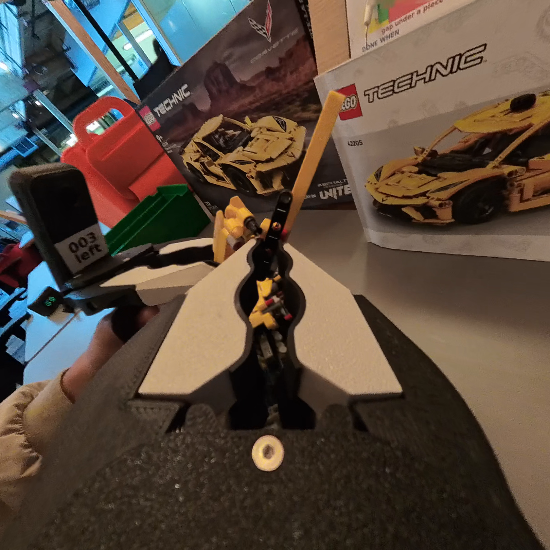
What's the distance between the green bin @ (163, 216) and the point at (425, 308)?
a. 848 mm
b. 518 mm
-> b
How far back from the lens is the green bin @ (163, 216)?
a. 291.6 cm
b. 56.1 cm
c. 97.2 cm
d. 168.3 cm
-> b
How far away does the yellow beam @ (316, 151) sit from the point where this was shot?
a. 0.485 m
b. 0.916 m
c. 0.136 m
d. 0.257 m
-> c
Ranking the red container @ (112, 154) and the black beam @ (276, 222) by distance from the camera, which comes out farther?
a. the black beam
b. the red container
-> b
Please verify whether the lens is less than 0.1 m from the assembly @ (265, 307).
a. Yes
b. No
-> b
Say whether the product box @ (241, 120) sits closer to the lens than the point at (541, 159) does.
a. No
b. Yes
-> a
